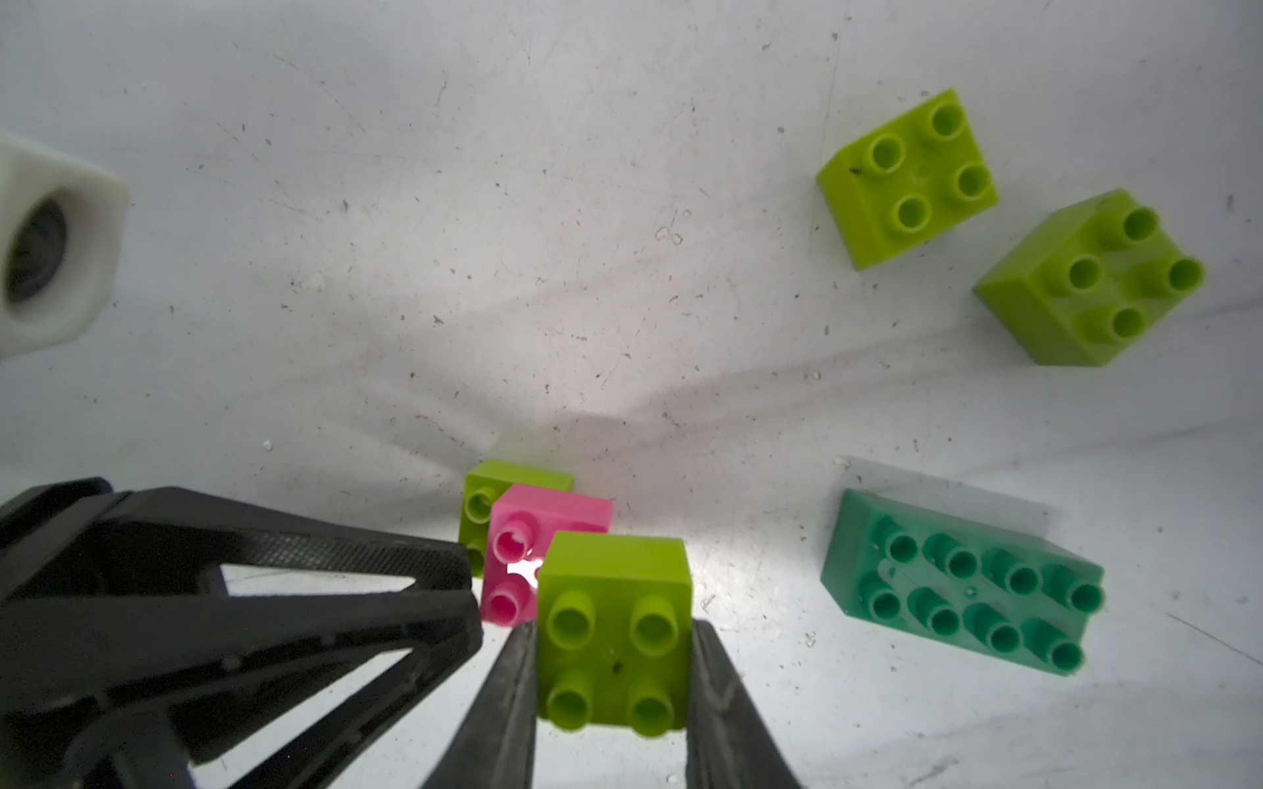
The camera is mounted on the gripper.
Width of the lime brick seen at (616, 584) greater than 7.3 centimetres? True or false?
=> false
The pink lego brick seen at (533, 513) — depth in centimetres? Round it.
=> Approximately 12 centimetres.
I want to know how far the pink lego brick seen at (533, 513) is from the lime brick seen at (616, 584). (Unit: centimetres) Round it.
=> Roughly 4 centimetres.
